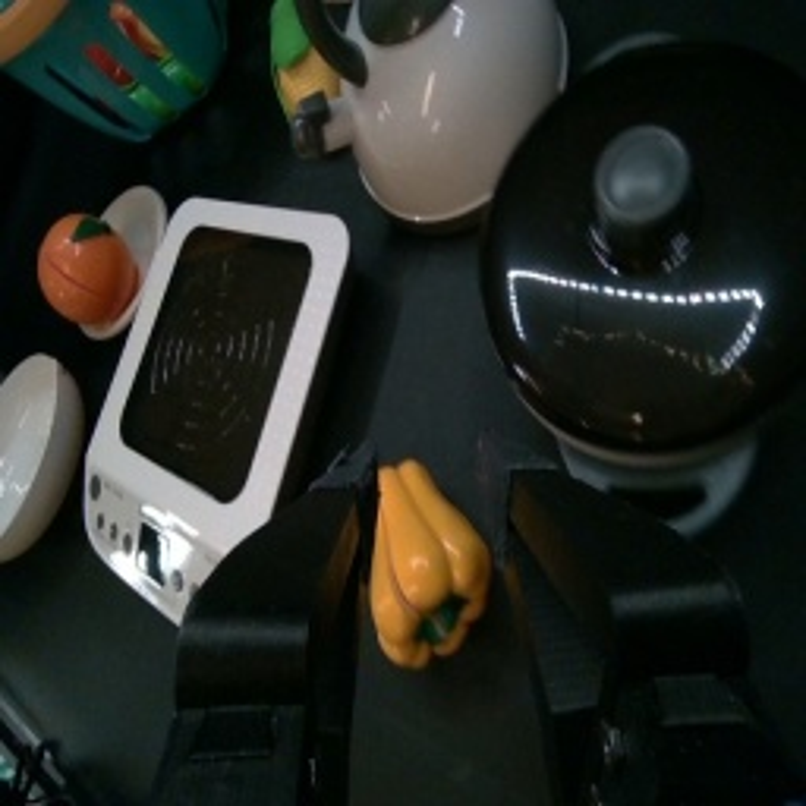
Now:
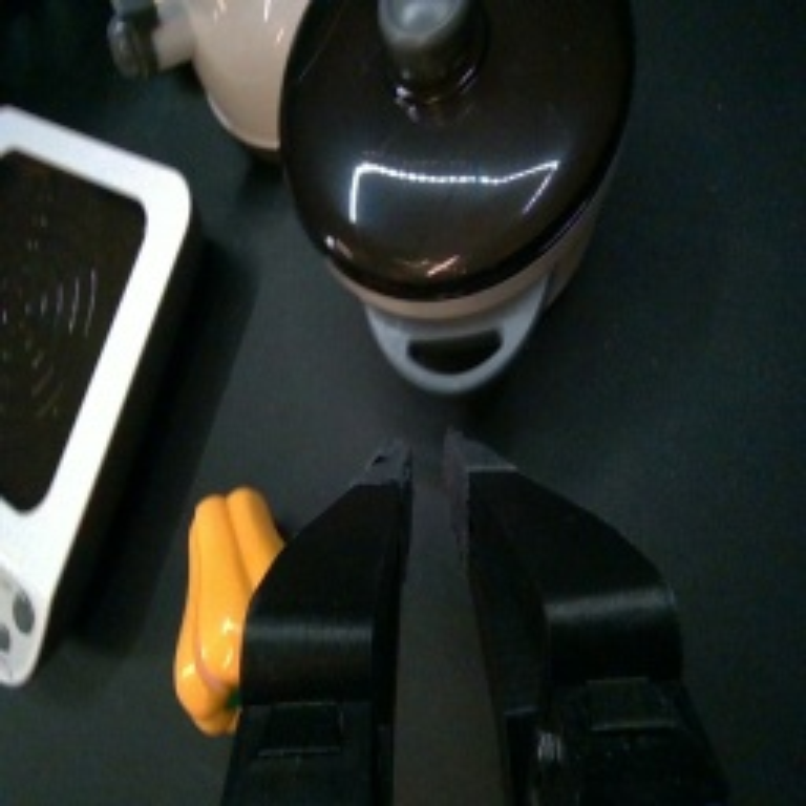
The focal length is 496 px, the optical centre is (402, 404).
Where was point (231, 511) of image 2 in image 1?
[403, 477]
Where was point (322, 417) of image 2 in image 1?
[466, 405]
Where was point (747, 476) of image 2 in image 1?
out of view
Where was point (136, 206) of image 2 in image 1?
[304, 249]
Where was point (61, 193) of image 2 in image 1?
[238, 254]
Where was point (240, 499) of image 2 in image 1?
[409, 468]
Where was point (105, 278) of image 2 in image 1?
[280, 312]
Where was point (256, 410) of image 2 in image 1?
[406, 408]
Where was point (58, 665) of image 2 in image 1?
hidden
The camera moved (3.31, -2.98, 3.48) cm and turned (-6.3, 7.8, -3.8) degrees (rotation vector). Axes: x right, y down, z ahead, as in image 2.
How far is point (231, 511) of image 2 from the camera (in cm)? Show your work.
Match in image 1: (403, 477)
Lens distortion: small, but non-square pixels can throw off triangulation
Estimated depth ≈ 18.5 cm
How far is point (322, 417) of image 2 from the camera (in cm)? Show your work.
Match in image 1: (466, 405)
Lens distortion: small
With the camera's turn undone = (466, 405) rotated by (6.3, -7.8, 3.8) degrees = (400, 352)
Disparity in x = 400 − 322 = 78 px
Pixels from centre = 400 − 402 = -2 px
Depth = (focal length × move right − pixels from centre × move ahead) ÷ disparity = (496 × 3.31 − (-2) × 3.48) ÷ 78 = (1641.76 − (-6.96)) ÷ 78 = 1648.72 ÷ 78 = 21.1 cm
